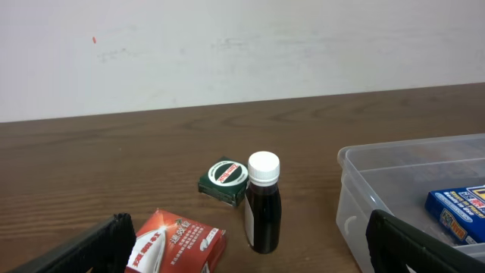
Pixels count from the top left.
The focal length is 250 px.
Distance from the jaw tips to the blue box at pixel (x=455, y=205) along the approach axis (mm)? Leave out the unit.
139

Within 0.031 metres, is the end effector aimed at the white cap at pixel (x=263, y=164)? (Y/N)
N

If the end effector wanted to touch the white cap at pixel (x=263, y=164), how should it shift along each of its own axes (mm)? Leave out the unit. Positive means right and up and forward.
18, -49, 121

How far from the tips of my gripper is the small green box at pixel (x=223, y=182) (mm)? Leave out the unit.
243

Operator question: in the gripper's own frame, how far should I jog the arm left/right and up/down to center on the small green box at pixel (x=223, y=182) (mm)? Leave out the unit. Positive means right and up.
-29, -130

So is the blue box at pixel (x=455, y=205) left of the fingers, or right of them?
right

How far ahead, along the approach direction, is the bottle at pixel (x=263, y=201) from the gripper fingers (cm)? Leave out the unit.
11.4

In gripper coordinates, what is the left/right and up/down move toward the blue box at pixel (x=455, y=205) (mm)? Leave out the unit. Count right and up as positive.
235, -114

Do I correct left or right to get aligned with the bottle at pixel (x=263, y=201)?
right

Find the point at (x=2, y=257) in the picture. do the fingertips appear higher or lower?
higher

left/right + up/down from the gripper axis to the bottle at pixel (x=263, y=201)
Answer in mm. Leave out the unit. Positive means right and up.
19, -86

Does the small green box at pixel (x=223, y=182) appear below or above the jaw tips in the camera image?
above

